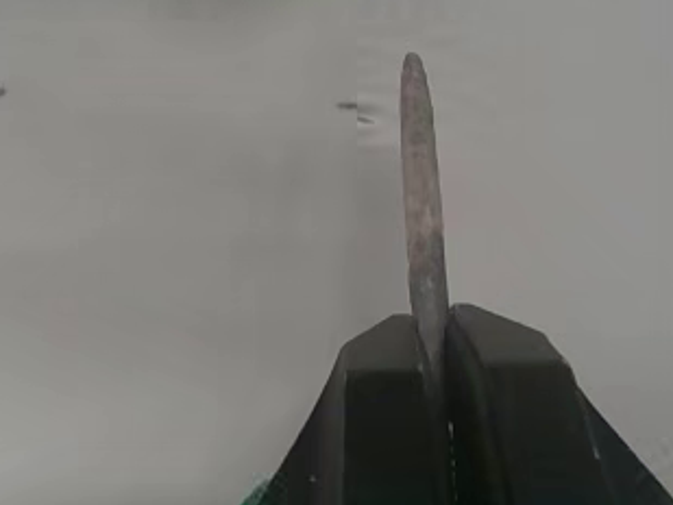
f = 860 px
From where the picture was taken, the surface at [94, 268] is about 12.7cm away.
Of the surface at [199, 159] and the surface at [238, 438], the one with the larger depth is the surface at [199, 159].
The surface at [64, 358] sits 12.1cm from the camera.
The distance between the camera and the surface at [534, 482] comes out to 6.5cm.
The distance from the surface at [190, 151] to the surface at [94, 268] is 2.5cm.
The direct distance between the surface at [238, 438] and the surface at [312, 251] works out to 3.0cm.
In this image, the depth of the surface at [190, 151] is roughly 13.7cm.
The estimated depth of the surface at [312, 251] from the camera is 12.9cm.
